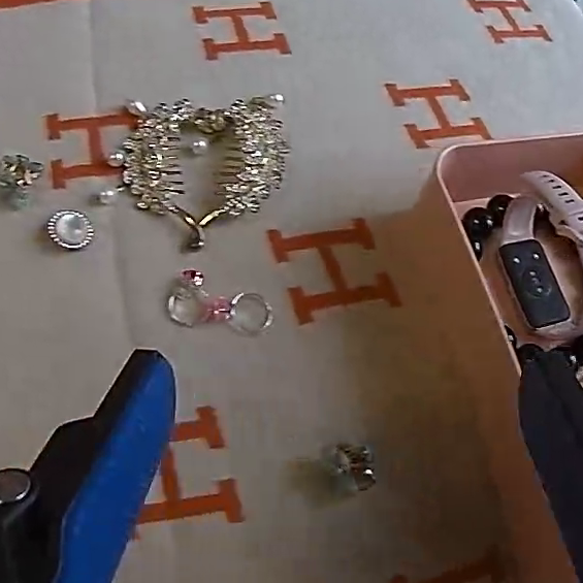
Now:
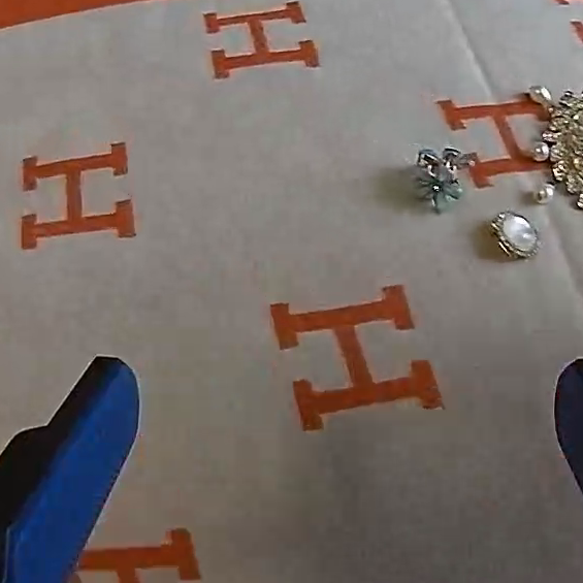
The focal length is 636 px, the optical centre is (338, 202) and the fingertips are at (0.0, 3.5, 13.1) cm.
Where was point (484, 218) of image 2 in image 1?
[48, 215]
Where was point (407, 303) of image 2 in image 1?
out of view
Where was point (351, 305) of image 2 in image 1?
out of view
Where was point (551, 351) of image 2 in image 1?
[79, 331]
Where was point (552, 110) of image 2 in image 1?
[142, 121]
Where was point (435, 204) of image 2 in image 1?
[14, 203]
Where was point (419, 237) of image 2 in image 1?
out of view
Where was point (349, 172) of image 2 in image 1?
out of view
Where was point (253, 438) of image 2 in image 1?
out of view
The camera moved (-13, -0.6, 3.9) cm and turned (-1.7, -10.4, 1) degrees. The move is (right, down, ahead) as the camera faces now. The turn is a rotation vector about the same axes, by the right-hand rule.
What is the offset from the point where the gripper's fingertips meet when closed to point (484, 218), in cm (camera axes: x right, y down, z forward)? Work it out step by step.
In image 1: (48, 215)
Lens distortion: too large to triangulate
Depth by eye ≈ 23.2 cm
Right of the camera = (x − centre x) × depth / focal length = (484 − 338) × 23.2 / 636 = 5.3 cm
Down from the camera = (y − centre y) × depth / focal length = (218 − 202) × 23.2 / 636 = 0.6 cm
Offset = (right, down, depth) − fingertips = (5.3, 0.6, 23.2) − (0.0, 3.5, 13.1) = (5.3, -2.9, 10.1) cm
If I closed now, would that point be between the fingertips? no
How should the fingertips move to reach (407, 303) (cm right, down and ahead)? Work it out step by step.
In image 1: out of view, so can't triangulate
Depth by eye ≈ 21.3 cm
Right of the camera = (x − centre x) × depth / focal length = (407 − 338) × 21.3 / 636 = 2.3 cm
Down from the camera = (y − centre y) × depth / focal length = (303 − 202) × 21.3 / 636 = 3.4 cm
Offset = (right, down, depth) − fingertips = (2.3, 3.4, 21.3) − (0.0, 3.5, 13.1) = (2.3, -0.1, 8.2) cm
If I closed now, would that point be between the fingertips? no
